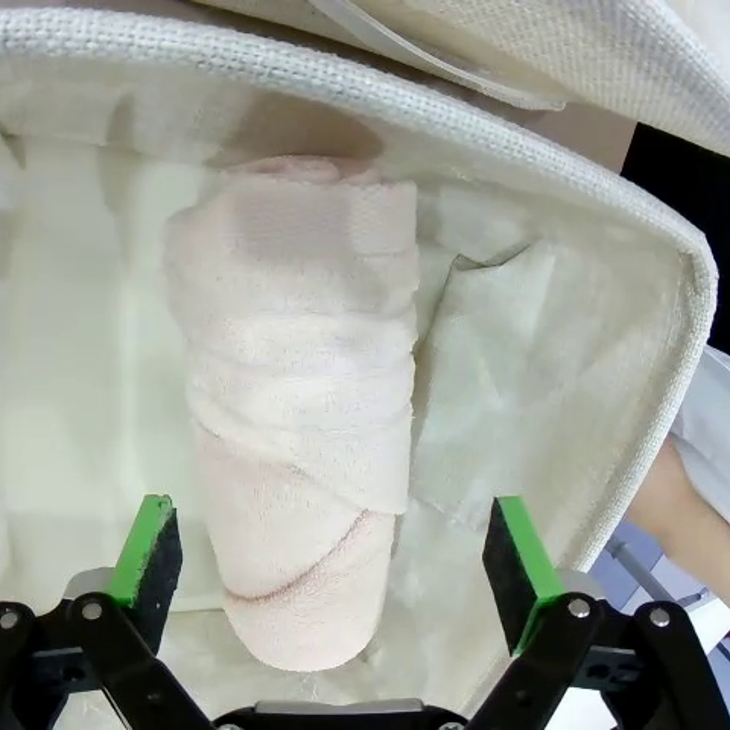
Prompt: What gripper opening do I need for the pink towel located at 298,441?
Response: Around 7.1cm

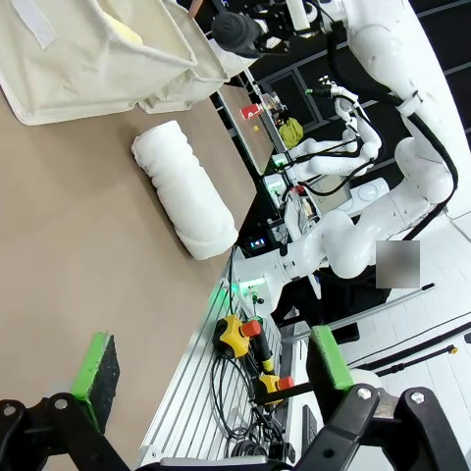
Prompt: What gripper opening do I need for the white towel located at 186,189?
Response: Around 8.0cm

